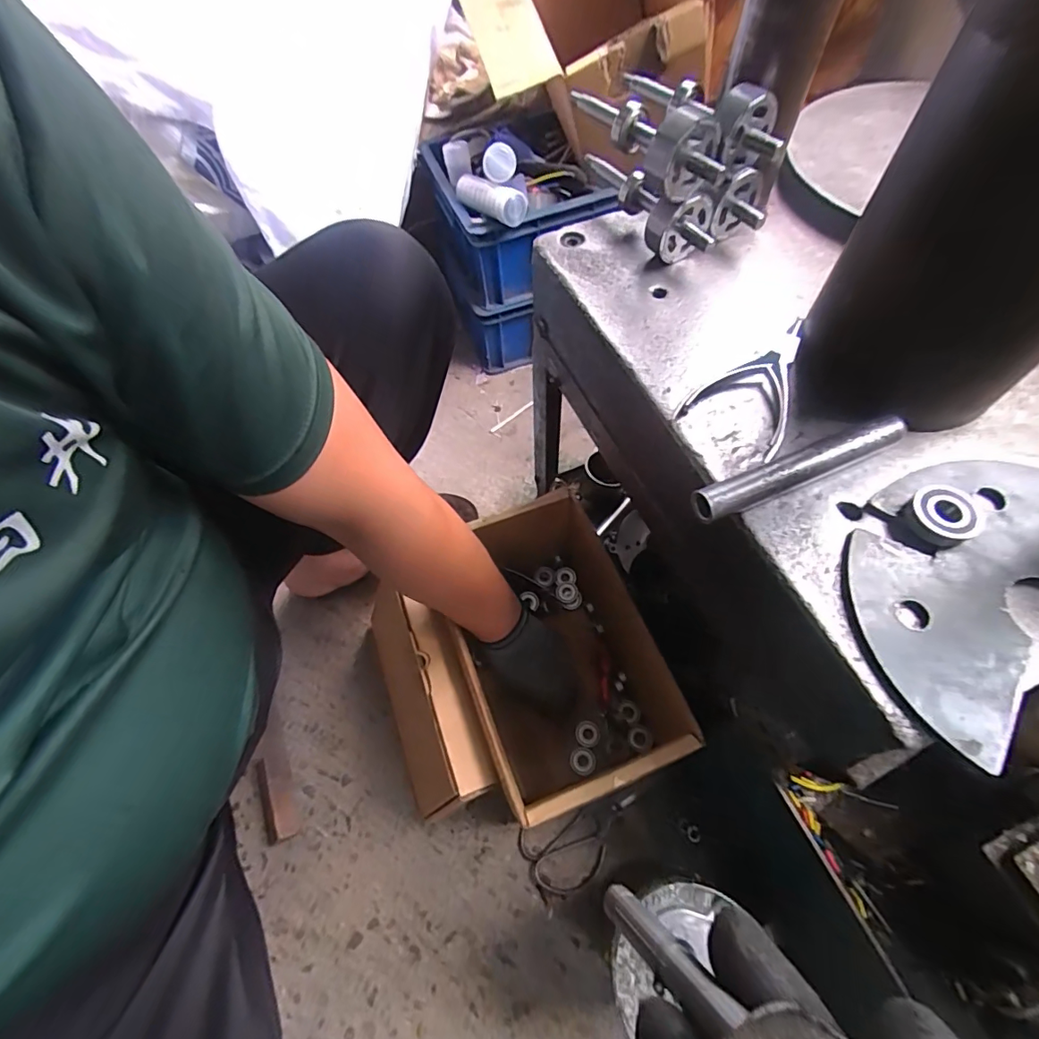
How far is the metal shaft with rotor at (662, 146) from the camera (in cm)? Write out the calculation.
Endpoints: (587, 165), (724, 165)
Physical size ~ 10.3 cm
Apparent size = 724 - 587 = 137 px
Focal length ~ 500 px
Distance from the camera = focal length * physical size / apparent size = 500 * 10.3 / 137 = 37.6 cm
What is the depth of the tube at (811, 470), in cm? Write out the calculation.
Endpoints: (694, 511), (906, 428)
Physical size ~ 14.2 cm
Apparent size = sqrt((906 - 694)**2 + (511 - 428)**2) = 228 px
Distance from the camera = focal length * physical size / apparent size = 500 * 14.2 / 228 = 31.1 cm
